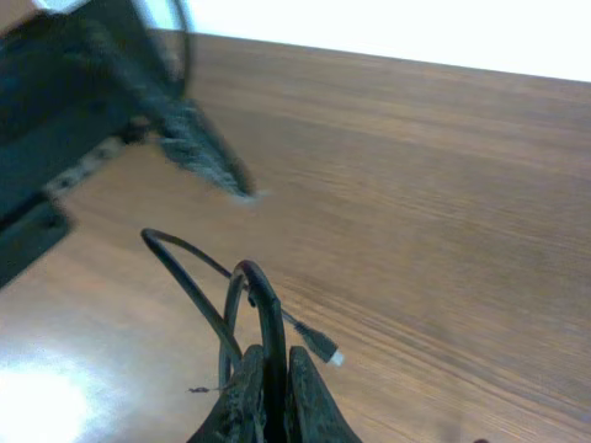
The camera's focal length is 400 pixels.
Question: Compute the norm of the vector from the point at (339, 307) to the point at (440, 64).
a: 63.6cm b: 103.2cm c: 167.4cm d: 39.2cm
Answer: d

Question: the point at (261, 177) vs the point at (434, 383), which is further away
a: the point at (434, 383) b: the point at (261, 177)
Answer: b

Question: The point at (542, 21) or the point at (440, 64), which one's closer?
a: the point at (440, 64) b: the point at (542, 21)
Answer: b

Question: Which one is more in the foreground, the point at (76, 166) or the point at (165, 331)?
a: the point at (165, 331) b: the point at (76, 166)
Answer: b

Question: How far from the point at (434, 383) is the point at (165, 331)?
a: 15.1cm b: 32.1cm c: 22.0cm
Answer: b

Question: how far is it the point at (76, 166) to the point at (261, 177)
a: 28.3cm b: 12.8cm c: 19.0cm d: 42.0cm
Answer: d

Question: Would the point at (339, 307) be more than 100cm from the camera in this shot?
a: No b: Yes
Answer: a

